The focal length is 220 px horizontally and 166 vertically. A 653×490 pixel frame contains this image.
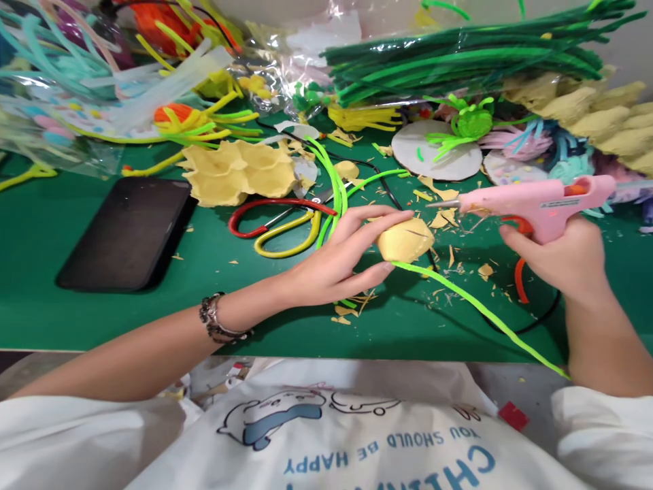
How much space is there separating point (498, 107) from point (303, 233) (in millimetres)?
383

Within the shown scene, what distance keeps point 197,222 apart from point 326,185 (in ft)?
0.530

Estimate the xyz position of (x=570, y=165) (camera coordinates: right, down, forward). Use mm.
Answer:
(330, -145, 238)

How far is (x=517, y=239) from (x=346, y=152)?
0.272 meters

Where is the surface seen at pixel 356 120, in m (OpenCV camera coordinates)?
(0.042, -0.231, 0.307)

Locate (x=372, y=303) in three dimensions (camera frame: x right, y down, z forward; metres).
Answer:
(0.051, 0.084, 0.238)

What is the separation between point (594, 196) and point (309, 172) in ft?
0.951

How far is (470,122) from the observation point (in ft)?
0.897

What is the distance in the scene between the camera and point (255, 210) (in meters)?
0.293

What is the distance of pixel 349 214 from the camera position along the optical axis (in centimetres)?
17.0

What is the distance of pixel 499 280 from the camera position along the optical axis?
234 mm

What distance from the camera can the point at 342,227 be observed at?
0.564 ft

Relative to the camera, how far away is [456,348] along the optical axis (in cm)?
21.2

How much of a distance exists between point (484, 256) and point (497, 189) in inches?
5.86

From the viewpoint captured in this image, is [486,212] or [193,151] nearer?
[486,212]

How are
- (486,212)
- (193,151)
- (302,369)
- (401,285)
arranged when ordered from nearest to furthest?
1. (486,212)
2. (401,285)
3. (302,369)
4. (193,151)

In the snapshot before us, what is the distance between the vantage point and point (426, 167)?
0.972 feet

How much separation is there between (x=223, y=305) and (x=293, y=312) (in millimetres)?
69

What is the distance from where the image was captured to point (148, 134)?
0.342 meters

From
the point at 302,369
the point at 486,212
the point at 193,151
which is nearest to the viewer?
the point at 486,212

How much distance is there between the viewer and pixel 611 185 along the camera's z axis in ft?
0.371
